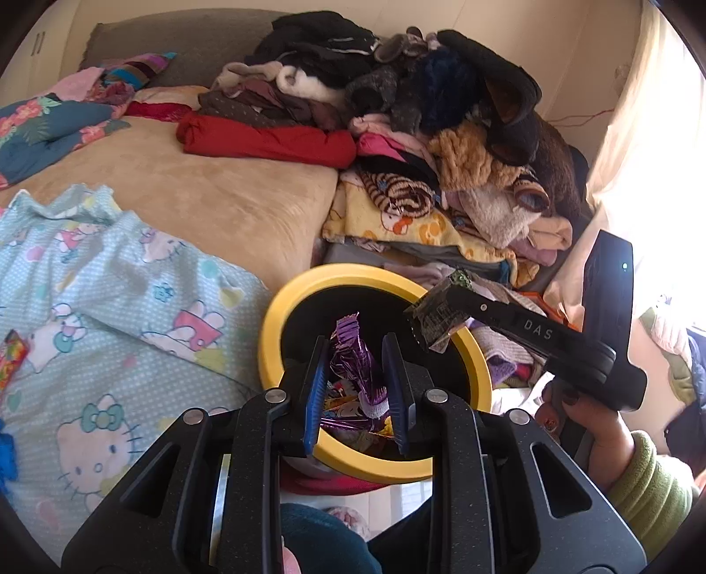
Length of the straight line joining the spot at pixel x=145, y=400 and the spot at pixel x=243, y=156? Measure in cm. Format: JSON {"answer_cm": 63.4}
Answer this for the image: the spot at pixel x=309, y=476 closer to the camera than the crumpled purple foil wrapper near x=353, y=353? Format: JSON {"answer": false}
Depth reading at the spot at pixel x=422, y=373? Measure in cm. Format: JSON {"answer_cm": 9.2}
Could you figure out which of the yellow-rimmed black bin near x=274, y=322 and the spot at pixel x=233, y=100 is farther away? Format: JSON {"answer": "spot at pixel x=233, y=100"}
